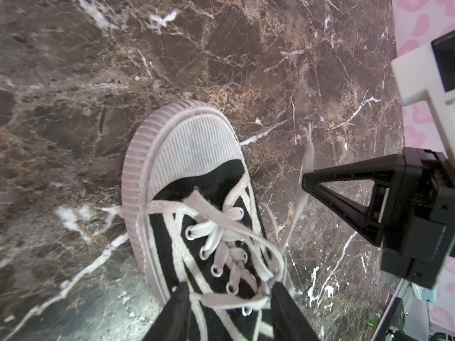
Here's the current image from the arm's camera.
Question: What is the depth gap between the gripper fingertips and the eyelets at (216, 270), along the approach direction only? No need to be exact. Don't use digits.
Answer: Thirty-seven millimetres

Question: pointing line of jaws within 10 millimetres of the eyelets at (216, 270)
Answer: No

